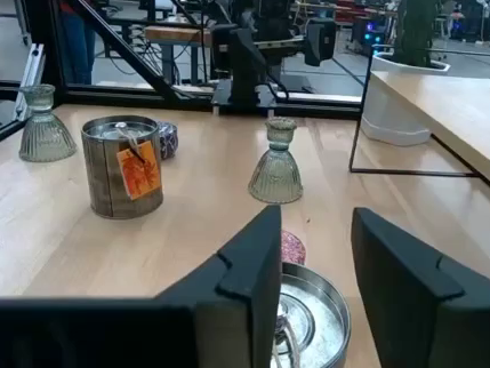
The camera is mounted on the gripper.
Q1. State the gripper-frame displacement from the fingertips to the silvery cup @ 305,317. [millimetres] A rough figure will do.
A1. left 1 mm, down 84 mm, forward 52 mm

